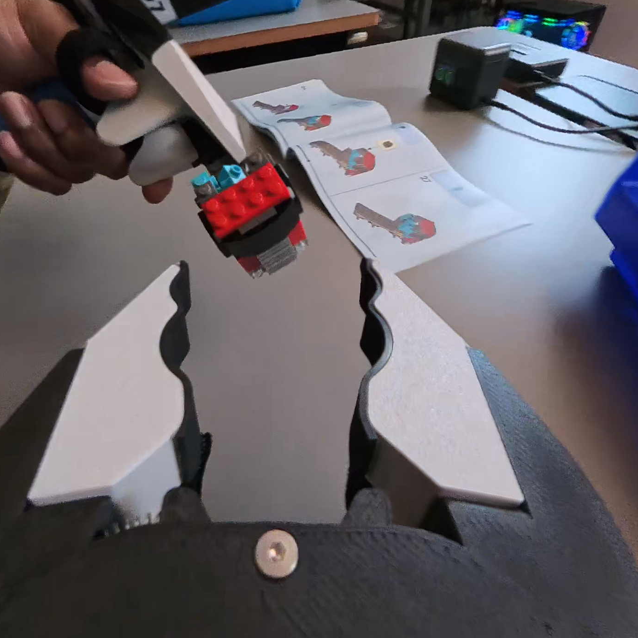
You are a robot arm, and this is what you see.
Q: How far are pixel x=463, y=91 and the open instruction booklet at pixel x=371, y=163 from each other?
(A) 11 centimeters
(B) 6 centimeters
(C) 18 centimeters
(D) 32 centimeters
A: C
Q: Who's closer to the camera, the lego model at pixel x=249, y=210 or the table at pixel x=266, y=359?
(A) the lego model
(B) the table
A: A
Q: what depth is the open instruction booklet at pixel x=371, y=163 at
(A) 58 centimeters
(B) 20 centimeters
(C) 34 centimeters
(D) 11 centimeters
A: C
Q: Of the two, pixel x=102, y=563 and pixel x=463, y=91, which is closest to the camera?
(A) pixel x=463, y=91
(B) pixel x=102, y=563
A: B
